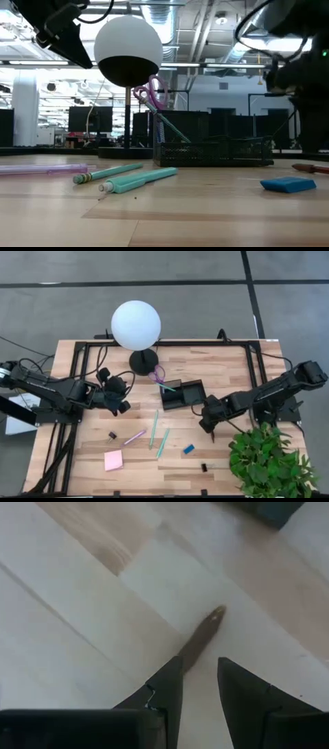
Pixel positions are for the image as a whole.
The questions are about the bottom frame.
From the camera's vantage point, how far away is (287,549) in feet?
0.38

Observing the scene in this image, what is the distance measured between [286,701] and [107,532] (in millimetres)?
126

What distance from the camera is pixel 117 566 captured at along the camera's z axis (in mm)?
136

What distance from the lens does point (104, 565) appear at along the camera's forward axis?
137 millimetres

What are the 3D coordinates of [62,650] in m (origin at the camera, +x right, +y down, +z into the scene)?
(-0.067, 0.016, 0.150)

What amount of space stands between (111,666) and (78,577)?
6.0 centimetres

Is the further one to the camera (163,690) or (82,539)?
(82,539)

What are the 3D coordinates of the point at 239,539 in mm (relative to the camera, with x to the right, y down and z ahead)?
(42, -48, 121)

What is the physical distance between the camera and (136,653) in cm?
14.1

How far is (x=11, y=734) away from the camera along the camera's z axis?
38 millimetres

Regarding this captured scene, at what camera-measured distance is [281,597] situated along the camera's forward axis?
0.12 meters

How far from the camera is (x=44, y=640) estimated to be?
0.497 ft

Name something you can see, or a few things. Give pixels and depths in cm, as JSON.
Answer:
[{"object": "dark brown pen", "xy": [201, 638], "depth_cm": 13.2}]

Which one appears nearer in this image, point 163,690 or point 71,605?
point 163,690

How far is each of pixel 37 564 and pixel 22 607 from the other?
31 millimetres

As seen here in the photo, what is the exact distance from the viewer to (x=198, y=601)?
0.425 ft

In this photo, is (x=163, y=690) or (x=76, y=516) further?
(x=76, y=516)

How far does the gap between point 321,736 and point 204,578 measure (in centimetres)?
10.2
